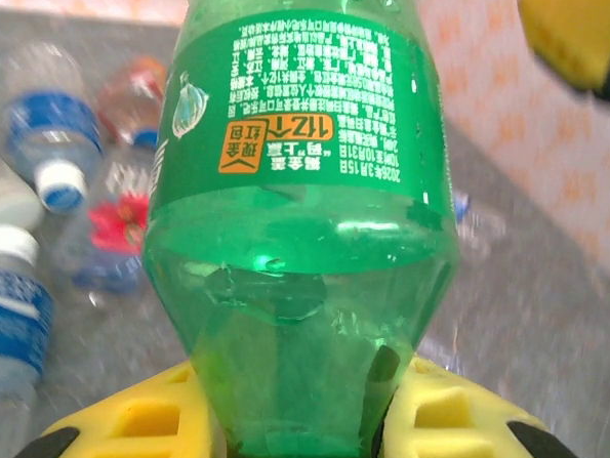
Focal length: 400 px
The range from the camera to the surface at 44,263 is 282 millimetres.
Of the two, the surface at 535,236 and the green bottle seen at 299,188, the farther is the surface at 535,236.
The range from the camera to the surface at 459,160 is 608 millimetres.
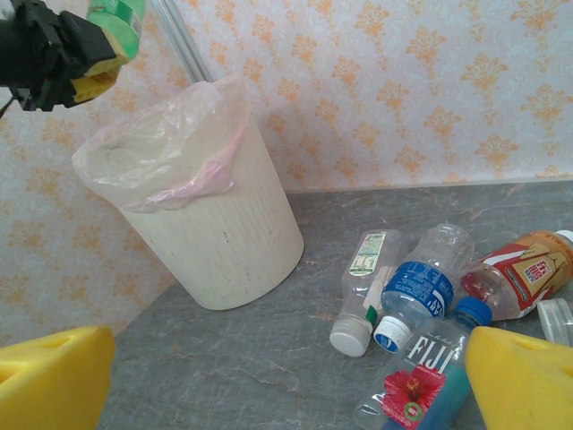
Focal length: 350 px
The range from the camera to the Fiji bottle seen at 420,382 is 273 millimetres.
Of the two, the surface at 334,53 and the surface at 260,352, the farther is the surface at 334,53.
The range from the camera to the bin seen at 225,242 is 482 millimetres.
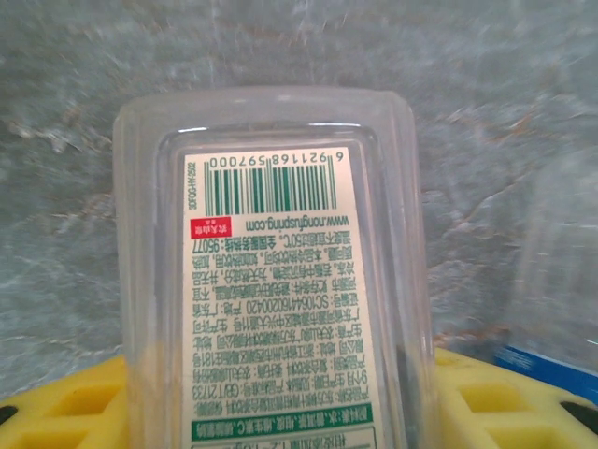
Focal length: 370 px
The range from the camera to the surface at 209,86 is 151 millimetres.
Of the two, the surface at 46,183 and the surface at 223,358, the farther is the surface at 46,183.
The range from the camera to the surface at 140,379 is 62 millimetres.
